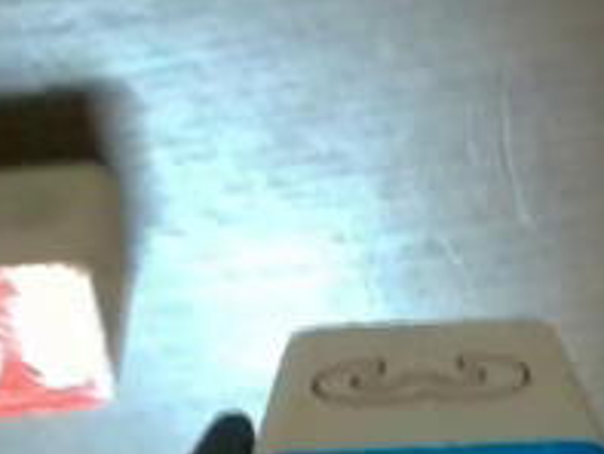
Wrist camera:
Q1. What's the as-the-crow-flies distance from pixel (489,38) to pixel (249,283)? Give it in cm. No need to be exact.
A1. roughly 7 centimetres

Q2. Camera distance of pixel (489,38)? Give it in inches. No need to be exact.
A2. roughly 7 inches

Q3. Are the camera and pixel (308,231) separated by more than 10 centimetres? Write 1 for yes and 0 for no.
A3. 1

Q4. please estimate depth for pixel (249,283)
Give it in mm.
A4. roughly 203 millimetres

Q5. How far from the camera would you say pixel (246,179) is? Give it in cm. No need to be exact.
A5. roughly 19 centimetres

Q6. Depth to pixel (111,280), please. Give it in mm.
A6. roughly 180 millimetres

